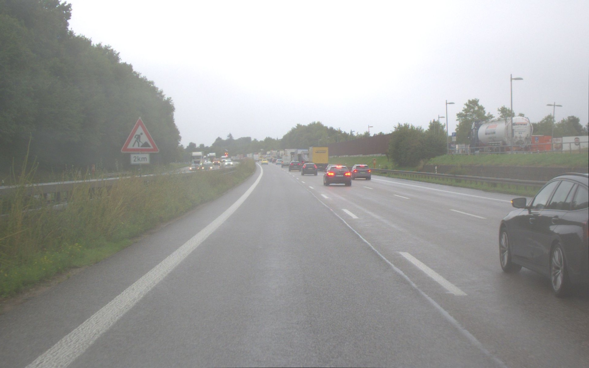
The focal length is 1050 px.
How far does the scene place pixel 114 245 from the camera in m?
19.1

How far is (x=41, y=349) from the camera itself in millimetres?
8614

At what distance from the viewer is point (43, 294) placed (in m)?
12.7

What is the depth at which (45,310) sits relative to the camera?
11.0 m

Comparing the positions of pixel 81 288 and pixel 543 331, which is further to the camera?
pixel 81 288

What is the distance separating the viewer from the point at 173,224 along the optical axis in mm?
26792

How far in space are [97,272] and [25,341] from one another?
5.59 m

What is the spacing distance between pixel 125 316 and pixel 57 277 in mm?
3643

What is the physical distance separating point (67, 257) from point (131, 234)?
18.4 ft

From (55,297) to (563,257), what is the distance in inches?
234

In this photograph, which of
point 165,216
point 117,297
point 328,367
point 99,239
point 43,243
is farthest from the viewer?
point 165,216

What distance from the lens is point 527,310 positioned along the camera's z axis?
11.2 meters

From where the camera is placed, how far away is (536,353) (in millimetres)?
8587

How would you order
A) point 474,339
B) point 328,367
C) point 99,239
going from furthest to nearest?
point 99,239 > point 474,339 > point 328,367

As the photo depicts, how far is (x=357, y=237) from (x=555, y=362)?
1354 centimetres

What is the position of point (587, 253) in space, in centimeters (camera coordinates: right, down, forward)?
(300, 74, 1069)

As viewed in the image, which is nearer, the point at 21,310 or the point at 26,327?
the point at 26,327

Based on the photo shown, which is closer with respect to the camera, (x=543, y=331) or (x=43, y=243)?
(x=543, y=331)

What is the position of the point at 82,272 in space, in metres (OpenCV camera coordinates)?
(-3.01, 1.32, 15.09)

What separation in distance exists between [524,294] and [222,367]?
220 inches

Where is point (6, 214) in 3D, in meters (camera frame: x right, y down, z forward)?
(-4.46, 0.52, 16.39)

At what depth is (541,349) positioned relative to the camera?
351 inches

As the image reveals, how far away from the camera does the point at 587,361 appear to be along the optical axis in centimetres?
837
